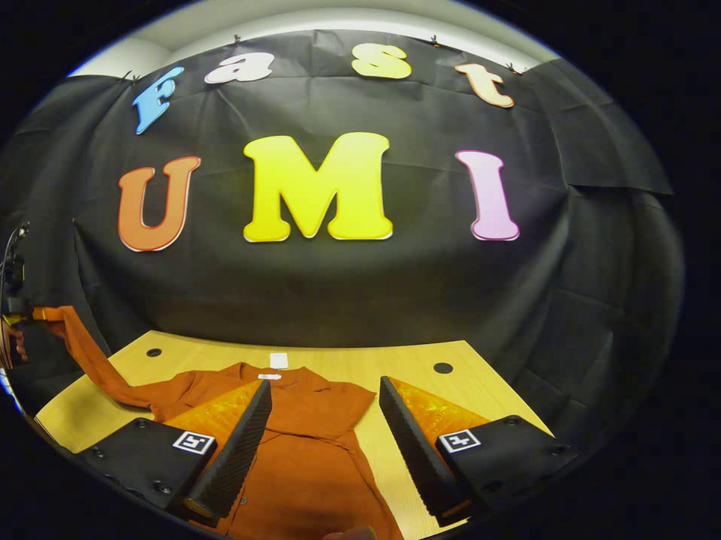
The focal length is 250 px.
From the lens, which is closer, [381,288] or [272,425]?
[272,425]

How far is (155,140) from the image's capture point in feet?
1.37

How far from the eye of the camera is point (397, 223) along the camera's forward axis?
56.0 centimetres

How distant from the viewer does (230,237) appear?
20.44 inches

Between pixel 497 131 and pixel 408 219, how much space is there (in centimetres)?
51.0

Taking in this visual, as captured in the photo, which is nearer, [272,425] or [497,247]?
[272,425]

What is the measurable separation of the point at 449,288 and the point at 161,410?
30.45 inches

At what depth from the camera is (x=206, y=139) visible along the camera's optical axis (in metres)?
0.47

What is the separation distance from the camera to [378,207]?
545 mm

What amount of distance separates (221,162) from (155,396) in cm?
67.5

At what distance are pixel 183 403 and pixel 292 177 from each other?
61.7 cm

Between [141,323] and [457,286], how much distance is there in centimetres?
103.7

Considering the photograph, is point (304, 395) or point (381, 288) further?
point (381, 288)

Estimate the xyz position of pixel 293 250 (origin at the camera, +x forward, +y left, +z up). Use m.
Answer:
(0.544, 0.157, 0.052)

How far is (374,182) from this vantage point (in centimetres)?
53.4

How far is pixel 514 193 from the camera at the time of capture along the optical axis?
1.905ft

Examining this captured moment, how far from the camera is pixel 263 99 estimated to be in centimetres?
47.1

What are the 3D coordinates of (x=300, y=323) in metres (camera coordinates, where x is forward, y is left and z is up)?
(0.614, 0.158, -0.165)

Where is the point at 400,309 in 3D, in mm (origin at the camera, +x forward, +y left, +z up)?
(631, -110, -119)

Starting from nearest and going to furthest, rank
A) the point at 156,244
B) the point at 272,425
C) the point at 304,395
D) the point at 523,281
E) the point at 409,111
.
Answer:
the point at 272,425
the point at 304,395
the point at 156,244
the point at 409,111
the point at 523,281

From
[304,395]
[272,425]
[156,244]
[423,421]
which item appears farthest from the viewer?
[156,244]

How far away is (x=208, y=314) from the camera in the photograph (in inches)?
22.37

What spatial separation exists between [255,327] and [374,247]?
40.8cm
